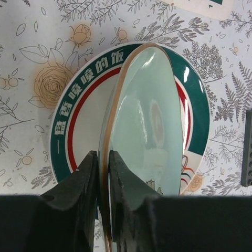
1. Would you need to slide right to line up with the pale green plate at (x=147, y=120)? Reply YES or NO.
YES
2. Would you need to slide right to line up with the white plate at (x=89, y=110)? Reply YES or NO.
NO
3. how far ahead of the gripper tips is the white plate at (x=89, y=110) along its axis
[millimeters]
Around 69 mm to go.
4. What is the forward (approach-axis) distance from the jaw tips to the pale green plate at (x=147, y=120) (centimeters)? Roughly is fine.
Looks like 5 cm.
